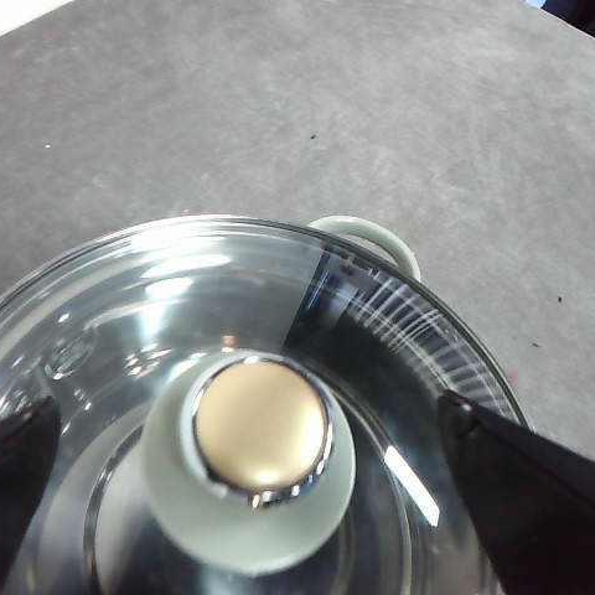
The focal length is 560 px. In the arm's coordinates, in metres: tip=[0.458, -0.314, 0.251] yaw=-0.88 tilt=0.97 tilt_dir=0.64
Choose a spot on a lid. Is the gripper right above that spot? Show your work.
Lid: pixel (197, 319)
Spot straight below the gripper: (240, 460)
Gap right in the image ≈ -0.017 m
Gap up in the image ≈ 0.100 m
Image right, in the arm's axes = (cos(yaw), sin(yaw)) = (cos(-0.88), sin(-0.88)) = (0.637, -0.771)
Image up, in the arm's axes = (-sin(yaw), cos(yaw)) = (0.771, 0.637)
Move = gap right × image right + gap up × image up = -0.017 × (0.637, -0.771) + 0.100 × (0.771, 0.637) = (0.066, 0.077) m
Goal = tip + move = (0.458, -0.314) + (0.066, 0.077) = (0.524, -0.237) m
Length of the move = √(0.066² + 0.077²) = 0.101 m
Lined up (within 0.02 m)? 0.101 ≥ 0.02, so no
